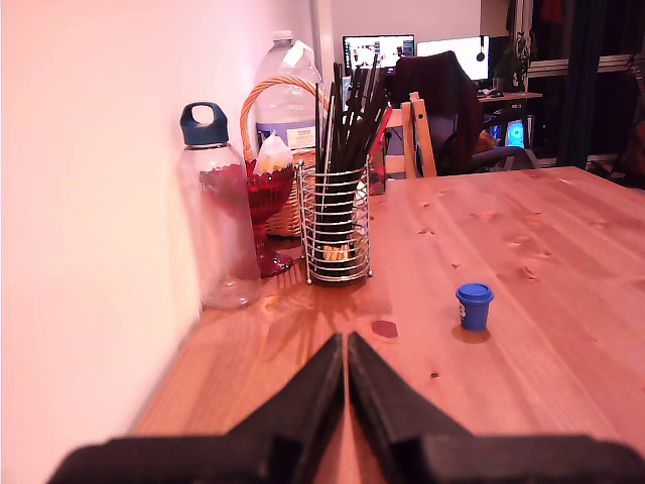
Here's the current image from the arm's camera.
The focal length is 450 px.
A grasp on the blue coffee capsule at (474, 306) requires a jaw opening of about 30 millimeters.
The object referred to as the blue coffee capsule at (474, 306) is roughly 55 millimeters long.
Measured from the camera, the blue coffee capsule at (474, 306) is 489 millimeters away.
